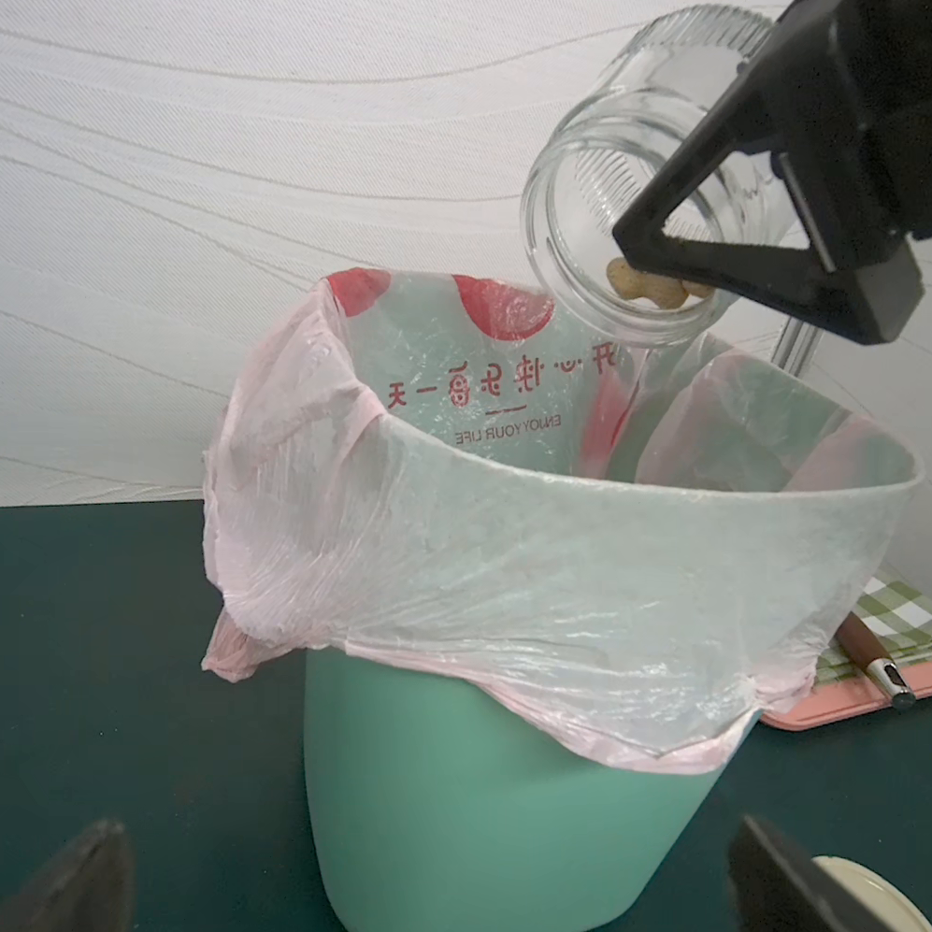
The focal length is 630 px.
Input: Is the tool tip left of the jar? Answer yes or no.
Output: yes
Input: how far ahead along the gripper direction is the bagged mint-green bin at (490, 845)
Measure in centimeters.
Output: 9.9 cm
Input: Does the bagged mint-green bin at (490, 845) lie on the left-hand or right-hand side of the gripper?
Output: right
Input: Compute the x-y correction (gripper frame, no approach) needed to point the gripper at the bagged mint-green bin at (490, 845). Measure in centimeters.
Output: 2.4 cm right / 13.0 cm down
